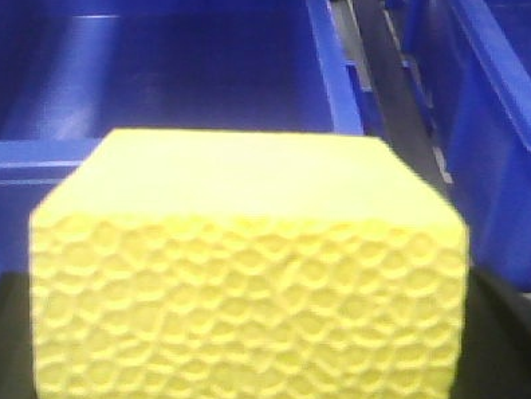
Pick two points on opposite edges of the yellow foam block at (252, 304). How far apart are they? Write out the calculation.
Actual span ≈ 5.4 cm
Edges: (30, 304), (464, 304)
Span in the image = 464 - 30 = 434 px
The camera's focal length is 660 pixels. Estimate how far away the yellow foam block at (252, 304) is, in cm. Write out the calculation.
Distance = focal length * actual span / span in the image = 660 * 5.4 / 434 = 8.2 cm
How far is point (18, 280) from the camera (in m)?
0.106
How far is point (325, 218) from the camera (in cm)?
7.8
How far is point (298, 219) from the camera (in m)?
0.078
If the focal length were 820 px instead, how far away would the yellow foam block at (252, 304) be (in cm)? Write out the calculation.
Distance = focal length * actual span / span in the image = 820 * 5.4 / 434 = 10.2 cm
